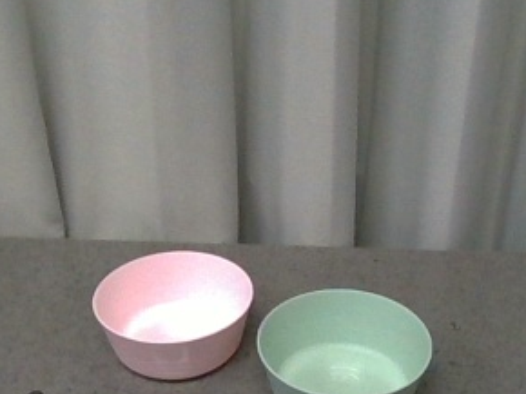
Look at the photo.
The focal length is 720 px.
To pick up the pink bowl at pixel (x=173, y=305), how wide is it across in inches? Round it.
Maybe 4 in.

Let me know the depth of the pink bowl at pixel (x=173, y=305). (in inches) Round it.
Close to 24 in.

